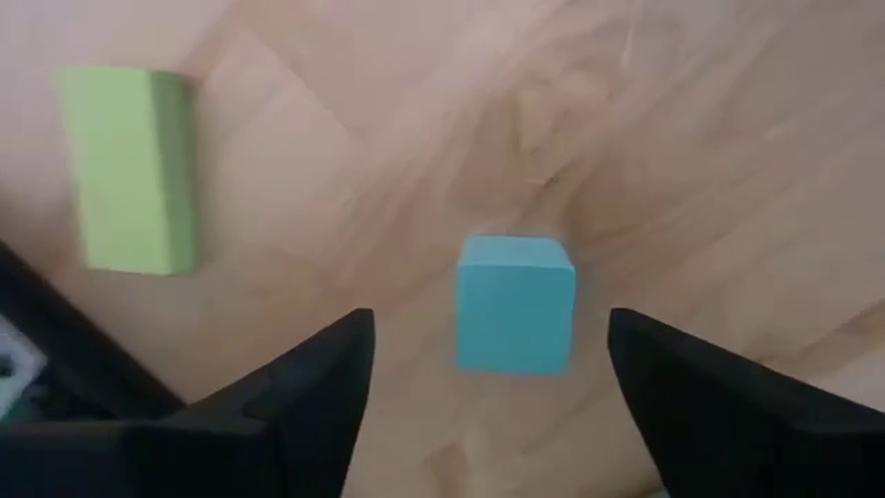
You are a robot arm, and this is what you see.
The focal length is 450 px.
<question>Drawing a vertical line through the green block located at x=127, y=169, how many of the small light blue cube located at x=515, y=303 and the green block located at x=127, y=169 lie strictly to its left in the picture: one or none?</question>
<answer>none</answer>
<question>Reading the image from its top edge downward, does the green block located at x=127, y=169 come before the small light blue cube located at x=515, y=303?</question>
<answer>yes</answer>
<question>Suppose the small light blue cube located at x=515, y=303 stays put and the green block located at x=127, y=169 is blown toward it. Would the green block located at x=127, y=169 drift to the right in the photo?</question>
<answer>yes</answer>
<question>With y measured upward from the image's bottom edge, which of the green block located at x=127, y=169 or the small light blue cube located at x=515, y=303 comes first when sorting by y ascending?</question>
<answer>the small light blue cube</answer>
